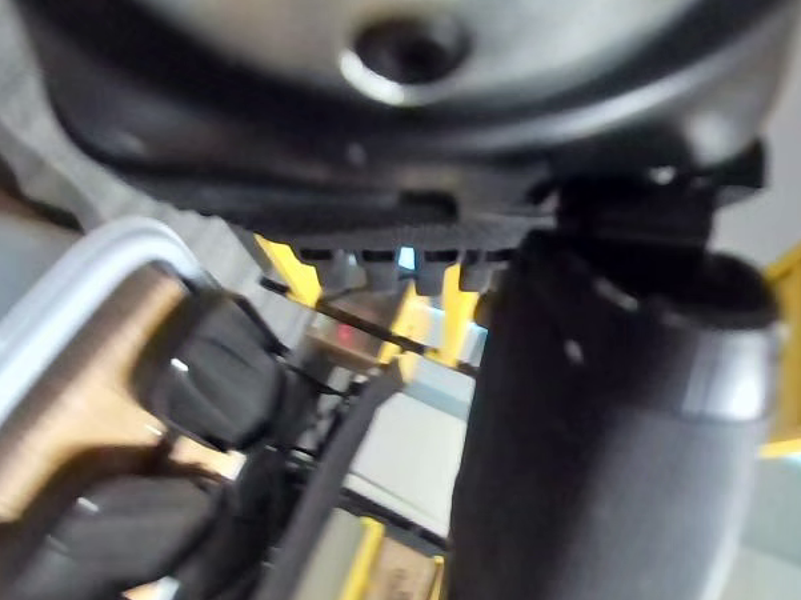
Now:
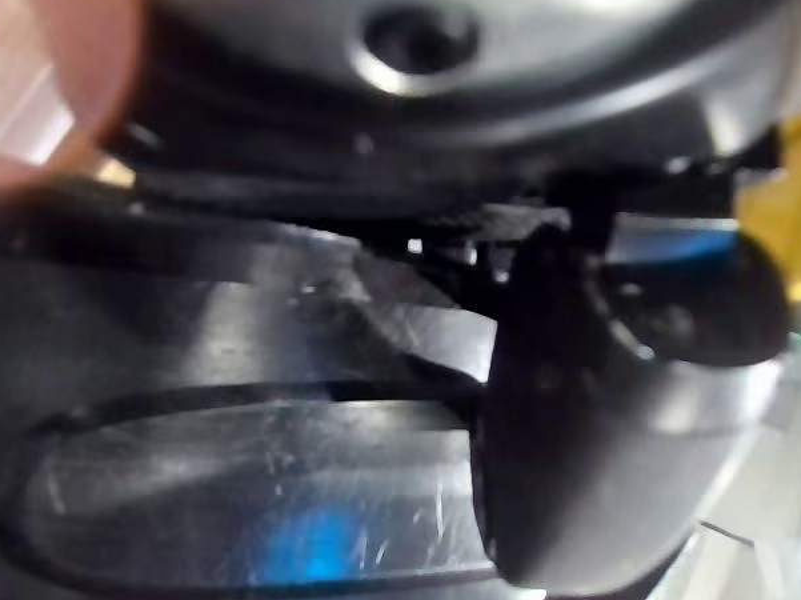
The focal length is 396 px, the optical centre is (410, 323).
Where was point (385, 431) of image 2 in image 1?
out of view
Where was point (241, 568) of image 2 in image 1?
out of view
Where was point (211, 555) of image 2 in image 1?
out of view
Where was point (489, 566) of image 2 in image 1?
out of view
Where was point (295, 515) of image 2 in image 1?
out of view
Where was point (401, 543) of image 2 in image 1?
out of view
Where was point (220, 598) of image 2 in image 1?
out of view
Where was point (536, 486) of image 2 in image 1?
on the gripper
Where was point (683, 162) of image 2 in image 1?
on the gripper
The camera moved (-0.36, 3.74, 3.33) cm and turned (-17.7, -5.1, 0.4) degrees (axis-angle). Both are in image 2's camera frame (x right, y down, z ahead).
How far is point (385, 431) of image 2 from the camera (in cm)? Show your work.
In image 1: out of view, so can't triangulate
Depth ≈ 11.2 cm
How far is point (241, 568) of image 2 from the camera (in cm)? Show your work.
In image 1: out of view, so can't triangulate
Depth ≈ 10.8 cm
